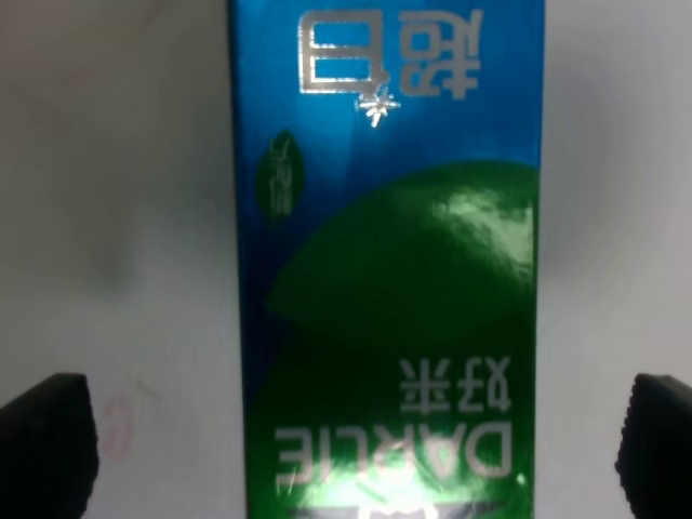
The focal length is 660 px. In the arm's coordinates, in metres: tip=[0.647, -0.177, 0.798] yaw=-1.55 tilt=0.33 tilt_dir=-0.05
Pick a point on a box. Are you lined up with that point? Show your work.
Box: at (388, 270)
Spot straight below the gripper: (361, 423)
Gap right in the picture ~ 0.005 m
Gap up in the picture ~ 0.028 m
Picture right, in the arm's axes = (cos(yaw), sin(yaw)) = (cos(-1.55), sin(-1.55)) = (0.021, -1.000)
Picture up, in the arm's axes = (-sin(yaw), cos(yaw)) = (1.000, 0.021)
Move = gap right * picture right + gap up * picture up = 0.005 * (0.021, -1.000) + 0.028 * (1.000, 0.021) = (0.028, -0.004) m
Goal = tip + move = (0.647, -0.177) + (0.028, -0.004) = (0.675, -0.181) m
Distance to move = sqrt(0.028**2 + (-0.004)**2) = 0.028 m
Lined up (within 0.02 m)? 0.028 >= 0.02, so no
